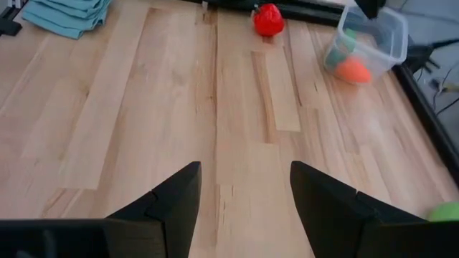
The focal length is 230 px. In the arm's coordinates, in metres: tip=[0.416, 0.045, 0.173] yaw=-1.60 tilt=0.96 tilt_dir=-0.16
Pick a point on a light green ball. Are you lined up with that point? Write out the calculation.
Light green ball: pixel (445, 213)
Spot straight below the gripper: (207, 237)
Error right in the picture ≈ 0.312 m
Error up in the picture ≈ 0.036 m
Picture right, in the arm's axes = (cos(yaw), sin(yaw)) = (cos(-1.60), sin(-1.60)) = (-0.029, -1.000)
Picture up, in the arm's axes = (-sin(yaw), cos(yaw)) = (1.000, -0.029)
Move = error right × picture right + error up × picture up = 0.312 × (-0.029, -1.000) + 0.036 × (1.000, -0.029) = (0.027, -0.313) m
Goal = tip + move = (0.416, 0.045) + (0.027, -0.313) = (0.443, -0.268) m
Distance to move = √(0.027² + (-0.313)²) = 0.314 m
Lined up (within 0.02 m)? 0.314 ≥ 0.02, so no
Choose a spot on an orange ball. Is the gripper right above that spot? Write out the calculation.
Orange ball: pixel (351, 70)
Spot straight below the gripper: (207, 237)
Error right in the picture ≈ 0.249 m
Error up in the picture ≈ 0.287 m
Picture right, in the arm's axes = (cos(yaw), sin(yaw)) = (cos(-1.60), sin(-1.60)) = (-0.029, -1.000)
Picture up, in the arm's axes = (-sin(yaw), cos(yaw)) = (1.000, -0.029)
Move = error right × picture right + error up × picture up = 0.249 × (-0.029, -1.000) + 0.287 × (1.000, -0.029) = (0.280, -0.257) m
Goal = tip + move = (0.416, 0.045) + (0.280, -0.257) = (0.696, -0.212) m
Distance to move = √(0.280² + (-0.257)²) = 0.380 m
Lined up (within 0.02 m)? 0.380 ≥ 0.02, so no
